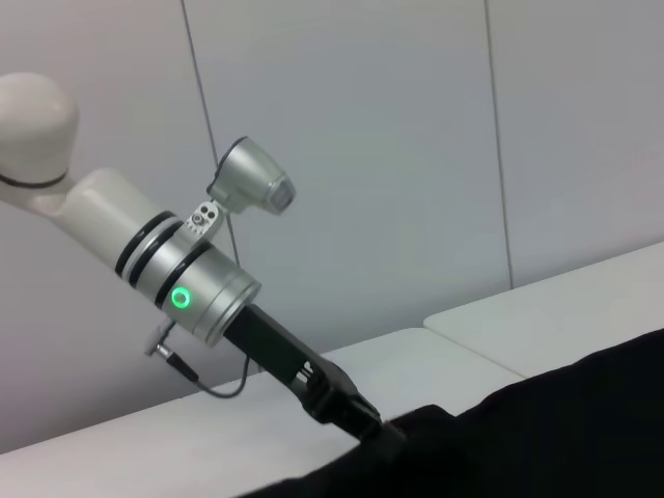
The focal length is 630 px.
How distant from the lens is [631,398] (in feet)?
1.848

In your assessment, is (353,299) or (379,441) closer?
(379,441)

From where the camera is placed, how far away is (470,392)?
2.072 feet

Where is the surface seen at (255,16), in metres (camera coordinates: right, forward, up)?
(-0.098, 0.751, 0.278)

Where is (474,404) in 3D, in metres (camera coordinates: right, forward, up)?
(0.132, 0.610, -0.148)

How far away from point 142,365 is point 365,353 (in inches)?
11.17

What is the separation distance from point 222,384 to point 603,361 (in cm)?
46.7

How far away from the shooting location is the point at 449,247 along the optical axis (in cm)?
89.4

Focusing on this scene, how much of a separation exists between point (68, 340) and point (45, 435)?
122mm

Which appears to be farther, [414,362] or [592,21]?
[592,21]

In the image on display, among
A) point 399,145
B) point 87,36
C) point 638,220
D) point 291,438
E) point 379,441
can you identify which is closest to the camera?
point 379,441

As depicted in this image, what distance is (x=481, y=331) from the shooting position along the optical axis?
2.553 feet

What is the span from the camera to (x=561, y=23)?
2.841ft

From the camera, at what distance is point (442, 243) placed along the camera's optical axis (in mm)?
889

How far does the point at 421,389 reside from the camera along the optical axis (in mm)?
654

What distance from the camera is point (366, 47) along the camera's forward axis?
31.34 inches

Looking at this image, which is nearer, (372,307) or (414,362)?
(414,362)

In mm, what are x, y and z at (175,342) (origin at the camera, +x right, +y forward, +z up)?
(-209, 812, -119)

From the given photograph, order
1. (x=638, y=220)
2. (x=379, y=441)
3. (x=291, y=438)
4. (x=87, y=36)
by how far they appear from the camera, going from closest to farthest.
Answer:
(x=379, y=441) < (x=291, y=438) < (x=87, y=36) < (x=638, y=220)

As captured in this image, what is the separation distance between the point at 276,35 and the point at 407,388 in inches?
17.39

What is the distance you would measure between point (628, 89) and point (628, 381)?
509 millimetres

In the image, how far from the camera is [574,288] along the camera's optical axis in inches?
34.29

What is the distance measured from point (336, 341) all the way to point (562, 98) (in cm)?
46.8
